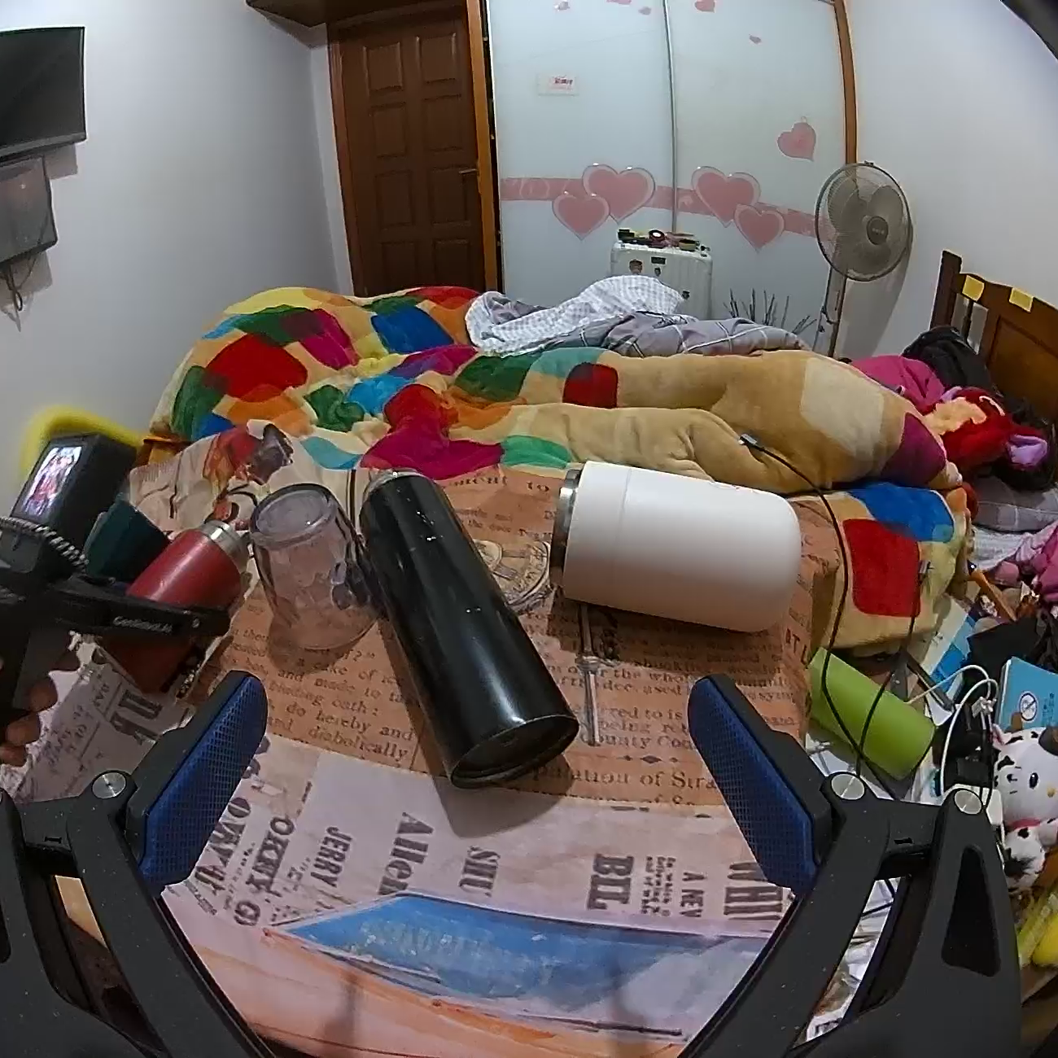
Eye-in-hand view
patchwork quilt pixel = (406, 391)
black flask in frame = Yes
